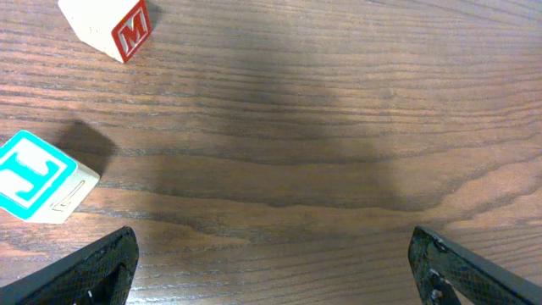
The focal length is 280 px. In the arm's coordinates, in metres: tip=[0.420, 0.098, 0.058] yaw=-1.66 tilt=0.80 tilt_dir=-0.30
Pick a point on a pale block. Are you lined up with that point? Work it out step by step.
Pale block: pixel (47, 182)
Going straight down, the gripper lands at: (243, 251)
Offset right in the image: about -0.090 m
Offset up in the image: about 0.026 m
Image right, in the arm's axes = (cos(yaw), sin(yaw)) = (cos(-1.66), sin(-1.66)) = (-0.089, -0.996)
Image up, in the arm's axes = (-sin(yaw), cos(yaw)) = (0.996, -0.089)
Move = offset right * image right + offset up * image up = -0.090 * (-0.089, -0.996) + 0.026 * (0.996, -0.089) = (0.034, 0.087) m
New position = tip + move = (0.420, 0.098) + (0.034, 0.087) = (0.454, 0.185) m
Distance to move = sqrt(0.034^2 + 0.087^2) = 0.093 m
Lined up (within 0.02 m)? 0.093 >= 0.02, so no
